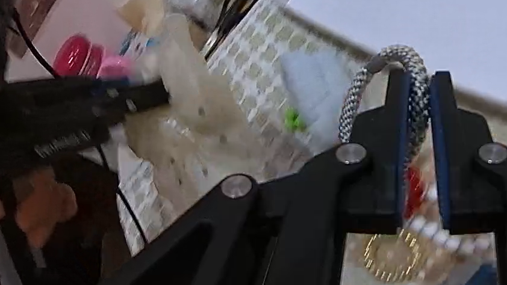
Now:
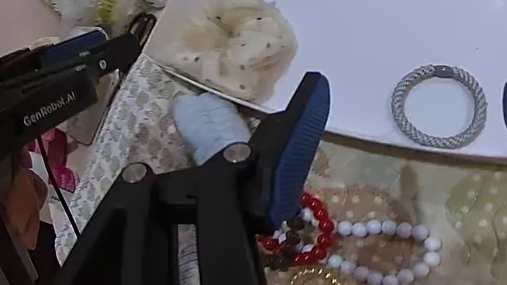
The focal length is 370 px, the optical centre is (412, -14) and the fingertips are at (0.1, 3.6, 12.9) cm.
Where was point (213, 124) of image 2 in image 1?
[324, 79]
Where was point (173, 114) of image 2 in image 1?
[285, 66]
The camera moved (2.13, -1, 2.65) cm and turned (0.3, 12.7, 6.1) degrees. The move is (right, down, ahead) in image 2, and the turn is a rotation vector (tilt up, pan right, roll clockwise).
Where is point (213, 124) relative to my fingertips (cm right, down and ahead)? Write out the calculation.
In image 1: (324, 79)
Lens distortion: too large to triangulate
Depth by eye ≈ 20.7 cm
Right of the camera ≈ -13.2 cm
Down from the camera ≈ 9.2 cm
Offset = (right, down, depth) - fingertips = (-13.2, 9.2, 20.7) - (0.1, 3.6, 12.9) = (-13.3, 5.6, 7.8) cm
Is that point where the fingertips would close? no
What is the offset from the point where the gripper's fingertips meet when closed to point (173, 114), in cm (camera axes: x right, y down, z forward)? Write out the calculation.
In image 1: (285, 66)
Lens distortion: too large to triangulate
Depth by eye ≈ 20.8 cm
Right of the camera ≈ -16.7 cm
Down from the camera ≈ 9.0 cm
Offset = (right, down, depth) - fingertips = (-16.7, 9.0, 20.8) - (0.1, 3.6, 12.9) = (-16.8, 5.4, 7.9) cm
Is that point where the fingertips would close? no
